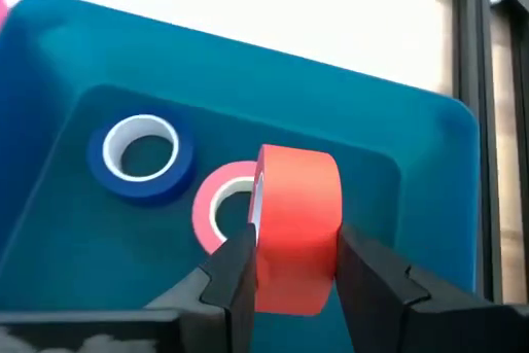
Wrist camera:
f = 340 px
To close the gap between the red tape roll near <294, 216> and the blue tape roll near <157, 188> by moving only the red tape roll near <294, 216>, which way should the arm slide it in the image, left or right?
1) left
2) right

1

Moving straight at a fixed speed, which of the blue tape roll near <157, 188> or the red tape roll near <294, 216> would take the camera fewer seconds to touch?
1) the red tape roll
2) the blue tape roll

1

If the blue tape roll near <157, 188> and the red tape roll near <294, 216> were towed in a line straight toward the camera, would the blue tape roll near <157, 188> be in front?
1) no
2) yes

1

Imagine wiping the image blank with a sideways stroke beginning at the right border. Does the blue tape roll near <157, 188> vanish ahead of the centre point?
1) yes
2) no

2

